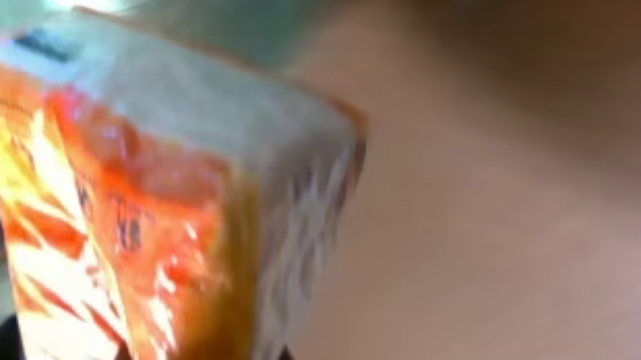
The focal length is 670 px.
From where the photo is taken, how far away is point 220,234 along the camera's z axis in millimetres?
65

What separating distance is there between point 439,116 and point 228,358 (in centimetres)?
6.9

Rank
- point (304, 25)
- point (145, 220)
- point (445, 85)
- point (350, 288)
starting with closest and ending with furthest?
point (145, 220) < point (445, 85) < point (304, 25) < point (350, 288)

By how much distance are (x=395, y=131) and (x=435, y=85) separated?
0.053 feet

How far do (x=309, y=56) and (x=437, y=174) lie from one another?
0.04 m

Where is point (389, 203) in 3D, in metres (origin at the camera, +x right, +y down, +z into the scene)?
(0.014, 0.005, 0.150)

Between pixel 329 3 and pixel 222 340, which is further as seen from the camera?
pixel 329 3

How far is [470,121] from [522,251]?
0.03m

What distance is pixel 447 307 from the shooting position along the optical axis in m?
0.15

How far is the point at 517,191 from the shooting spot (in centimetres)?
11.9

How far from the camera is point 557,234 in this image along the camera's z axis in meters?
0.12

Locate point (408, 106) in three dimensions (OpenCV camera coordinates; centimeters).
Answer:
(1.6, -1.4, 13.1)

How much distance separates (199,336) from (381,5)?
7.7 centimetres

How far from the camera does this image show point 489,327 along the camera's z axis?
143 millimetres

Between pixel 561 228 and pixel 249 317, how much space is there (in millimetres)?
64

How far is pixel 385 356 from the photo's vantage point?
0.599ft

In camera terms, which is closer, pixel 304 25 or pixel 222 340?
pixel 222 340

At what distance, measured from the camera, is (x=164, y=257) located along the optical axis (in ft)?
0.22

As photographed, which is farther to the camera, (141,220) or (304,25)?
(304,25)

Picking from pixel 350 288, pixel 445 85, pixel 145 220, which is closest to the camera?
pixel 145 220

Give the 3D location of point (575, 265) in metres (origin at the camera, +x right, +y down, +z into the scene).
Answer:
(0.040, 0.013, 0.117)

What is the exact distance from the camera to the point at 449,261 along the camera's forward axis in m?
0.14

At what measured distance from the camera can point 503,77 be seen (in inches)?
4.37
